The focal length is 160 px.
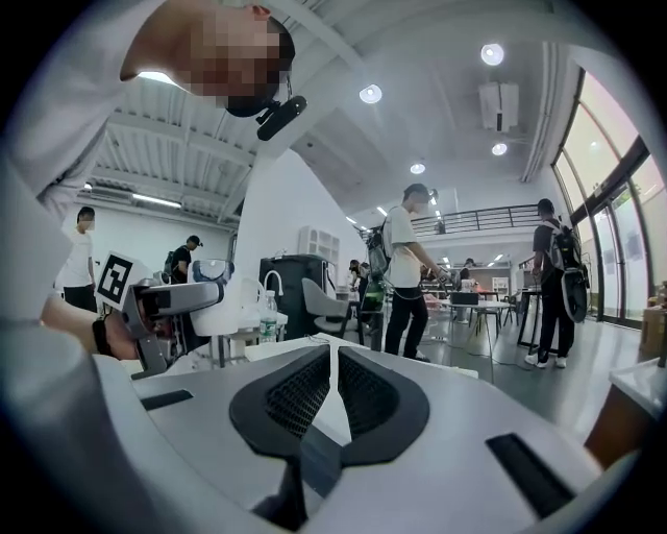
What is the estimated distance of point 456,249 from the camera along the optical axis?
4688 millimetres

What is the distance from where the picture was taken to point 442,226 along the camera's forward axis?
17.252 feet

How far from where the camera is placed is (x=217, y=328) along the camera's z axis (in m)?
0.15

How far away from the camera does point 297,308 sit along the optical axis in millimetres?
1468

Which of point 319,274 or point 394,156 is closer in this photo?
point 319,274

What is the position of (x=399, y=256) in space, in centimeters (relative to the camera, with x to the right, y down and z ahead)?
(48.5, -8.9, 112.4)

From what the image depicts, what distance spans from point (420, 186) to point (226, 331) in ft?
4.90

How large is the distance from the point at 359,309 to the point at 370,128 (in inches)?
213.57

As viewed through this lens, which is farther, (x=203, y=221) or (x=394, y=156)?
(x=394, y=156)

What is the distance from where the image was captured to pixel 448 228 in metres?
5.06

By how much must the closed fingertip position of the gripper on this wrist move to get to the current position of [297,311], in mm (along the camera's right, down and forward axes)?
(-352, 365, 1359)

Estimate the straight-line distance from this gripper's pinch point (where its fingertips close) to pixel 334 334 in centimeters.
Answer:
106.0

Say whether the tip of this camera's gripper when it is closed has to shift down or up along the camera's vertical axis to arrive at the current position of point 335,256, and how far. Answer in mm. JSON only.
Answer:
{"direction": "up", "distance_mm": 318}

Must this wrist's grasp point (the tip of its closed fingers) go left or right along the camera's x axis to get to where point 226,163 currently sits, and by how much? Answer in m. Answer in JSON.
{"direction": "left", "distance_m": 1.761}

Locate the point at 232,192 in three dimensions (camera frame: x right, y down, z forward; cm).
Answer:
(-192.2, -142.8, 250.0)

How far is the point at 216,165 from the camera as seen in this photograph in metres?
1.99

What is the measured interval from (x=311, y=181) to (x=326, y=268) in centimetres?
235.6

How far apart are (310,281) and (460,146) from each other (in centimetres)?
627.9

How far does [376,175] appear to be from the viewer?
584.2 cm

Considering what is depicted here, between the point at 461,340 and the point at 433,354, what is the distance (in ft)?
2.53

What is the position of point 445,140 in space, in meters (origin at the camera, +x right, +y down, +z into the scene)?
(3.483, -4.021, 3.511)

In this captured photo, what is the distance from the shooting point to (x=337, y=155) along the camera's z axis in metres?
5.00

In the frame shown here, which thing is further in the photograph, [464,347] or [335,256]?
[335,256]

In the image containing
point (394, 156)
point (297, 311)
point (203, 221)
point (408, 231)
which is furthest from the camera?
point (394, 156)

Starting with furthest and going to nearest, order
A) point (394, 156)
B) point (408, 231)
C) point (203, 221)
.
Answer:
point (394, 156) → point (203, 221) → point (408, 231)

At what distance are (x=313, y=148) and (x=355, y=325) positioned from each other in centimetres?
577.6

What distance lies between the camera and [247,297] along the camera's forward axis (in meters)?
1.60
